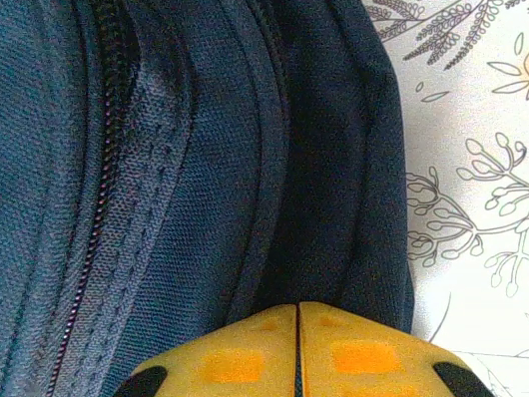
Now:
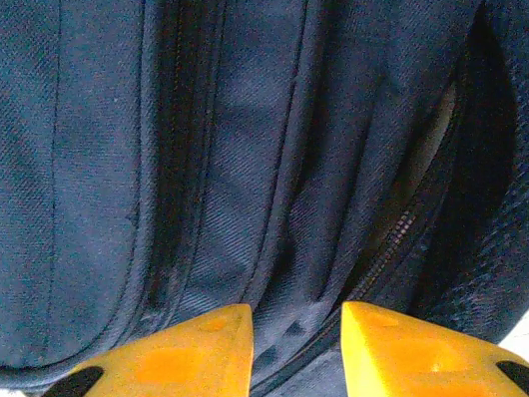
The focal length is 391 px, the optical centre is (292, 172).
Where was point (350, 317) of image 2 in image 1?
on the gripper
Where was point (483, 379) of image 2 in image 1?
on the gripper
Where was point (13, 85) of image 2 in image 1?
out of view
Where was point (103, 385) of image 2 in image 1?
on the gripper
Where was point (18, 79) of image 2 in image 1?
out of view
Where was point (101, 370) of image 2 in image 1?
on the gripper
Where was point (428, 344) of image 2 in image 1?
on the gripper
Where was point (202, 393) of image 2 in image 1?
on the gripper
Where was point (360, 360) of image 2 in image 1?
on the gripper
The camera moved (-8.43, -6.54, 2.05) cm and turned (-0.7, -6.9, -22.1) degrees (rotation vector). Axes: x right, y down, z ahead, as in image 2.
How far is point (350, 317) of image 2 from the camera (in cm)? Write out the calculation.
Same point in image 1: it moves with the camera, so can't triangulate
Depth ~ 8.2 cm
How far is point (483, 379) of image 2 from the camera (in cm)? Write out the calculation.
Same point in image 1: it moves with the camera, so can't triangulate
Depth ~ 5.8 cm
